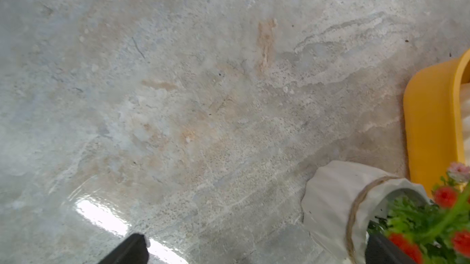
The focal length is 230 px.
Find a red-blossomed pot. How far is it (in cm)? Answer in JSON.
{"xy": [352, 191], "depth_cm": 18.5}
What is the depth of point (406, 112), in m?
0.266
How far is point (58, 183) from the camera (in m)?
0.174
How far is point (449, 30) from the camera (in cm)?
31.3
